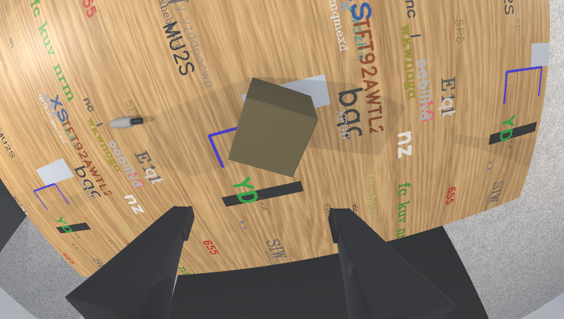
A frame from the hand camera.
<question>What's the depth of the cube at (273, 128) in this frame? No need to be exact. Reply in plain English.</question>
<answer>Close to 17cm.</answer>
<question>Give me the depth of the plug at (126, 122). No need to be exact. Reply in plain English.</question>
<answer>Roughly 21cm.</answer>
<question>Ranking the spot at (339, 288) and the spot at (190, 26) by distance from the camera, which comes out farther? Reply in plain English.</question>
<answer>The spot at (339, 288) is farther.</answer>
<question>The spot at (562, 64) — depth? No need to be exact. Reply in plain English.</question>
<answer>74cm.</answer>
<question>Between the spot at (485, 136) and the spot at (252, 140), which is further from where the shot was taken? Reply in plain English.</question>
<answer>My answer is the spot at (485, 136).</answer>
